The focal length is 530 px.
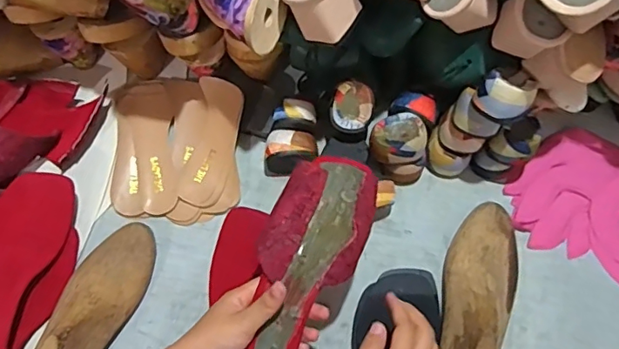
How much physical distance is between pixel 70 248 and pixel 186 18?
28.6 cm

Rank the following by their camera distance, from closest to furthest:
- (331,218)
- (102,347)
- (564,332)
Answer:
(331,218) → (102,347) → (564,332)

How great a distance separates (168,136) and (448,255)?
358 millimetres

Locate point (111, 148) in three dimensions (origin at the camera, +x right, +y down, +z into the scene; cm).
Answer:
(-24.3, -3.2, 62.6)

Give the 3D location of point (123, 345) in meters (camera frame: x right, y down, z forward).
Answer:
(-0.204, 0.186, 0.557)

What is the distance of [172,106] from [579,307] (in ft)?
1.716

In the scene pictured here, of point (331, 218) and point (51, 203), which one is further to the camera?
point (51, 203)

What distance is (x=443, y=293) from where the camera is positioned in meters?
0.583

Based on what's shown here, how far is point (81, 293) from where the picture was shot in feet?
1.703

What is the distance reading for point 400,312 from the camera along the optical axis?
1.529ft

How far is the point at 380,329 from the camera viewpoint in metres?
0.475

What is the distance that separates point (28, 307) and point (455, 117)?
50.7 cm

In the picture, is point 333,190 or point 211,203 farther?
point 211,203

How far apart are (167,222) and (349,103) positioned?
0.827 feet

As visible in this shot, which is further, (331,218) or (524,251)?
(524,251)

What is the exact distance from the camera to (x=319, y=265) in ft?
1.534

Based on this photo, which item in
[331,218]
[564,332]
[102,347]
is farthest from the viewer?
[564,332]

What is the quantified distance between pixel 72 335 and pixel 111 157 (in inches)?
8.64

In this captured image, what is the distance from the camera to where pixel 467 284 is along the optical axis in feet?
1.842

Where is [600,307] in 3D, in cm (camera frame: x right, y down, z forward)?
(31.8, 14.7, 60.6)

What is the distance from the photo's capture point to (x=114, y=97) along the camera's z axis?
0.639 metres

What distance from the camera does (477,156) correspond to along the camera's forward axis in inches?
25.27

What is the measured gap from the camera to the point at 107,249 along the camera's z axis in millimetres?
568
